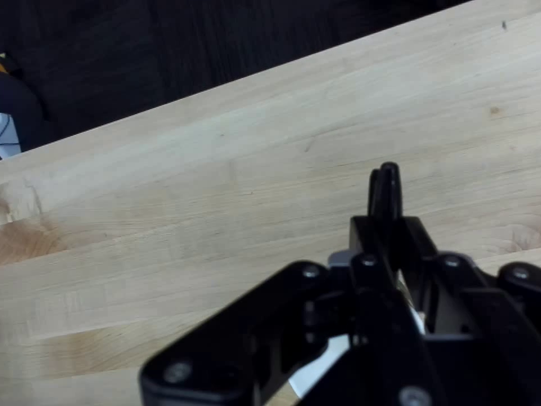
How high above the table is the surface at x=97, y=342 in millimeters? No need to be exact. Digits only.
0

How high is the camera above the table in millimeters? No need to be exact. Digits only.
342

